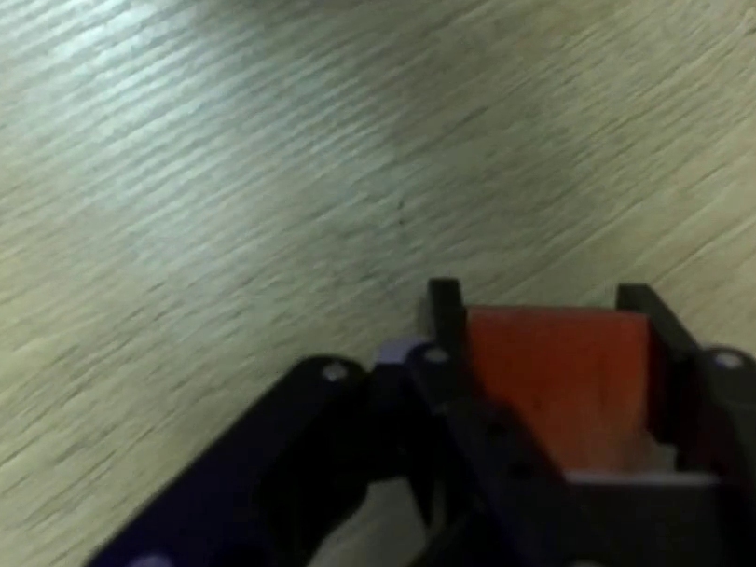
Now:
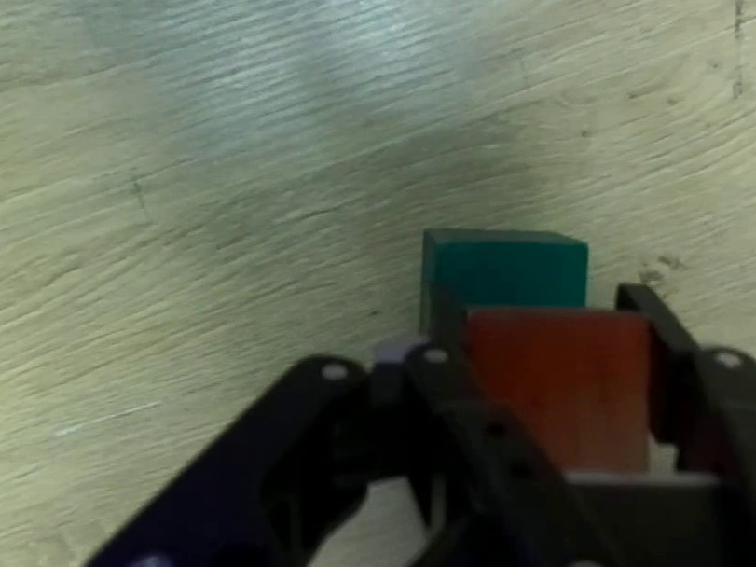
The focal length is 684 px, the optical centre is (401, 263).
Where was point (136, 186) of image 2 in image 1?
hidden
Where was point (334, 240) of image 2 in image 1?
hidden
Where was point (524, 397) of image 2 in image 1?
moved
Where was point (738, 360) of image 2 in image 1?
on the gripper
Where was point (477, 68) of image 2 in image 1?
out of view
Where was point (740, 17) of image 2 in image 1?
out of view
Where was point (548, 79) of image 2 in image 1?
out of view
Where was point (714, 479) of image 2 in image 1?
on the gripper
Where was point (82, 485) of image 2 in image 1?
out of view
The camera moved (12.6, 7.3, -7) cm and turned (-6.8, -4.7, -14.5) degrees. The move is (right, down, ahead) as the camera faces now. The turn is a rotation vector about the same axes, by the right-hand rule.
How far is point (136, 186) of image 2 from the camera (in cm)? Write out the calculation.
In image 1: hidden, so can't triangulate
Depth ≈ 26.0 cm
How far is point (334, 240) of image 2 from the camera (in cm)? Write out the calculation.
In image 1: hidden, so can't triangulate
Depth ≈ 26.6 cm
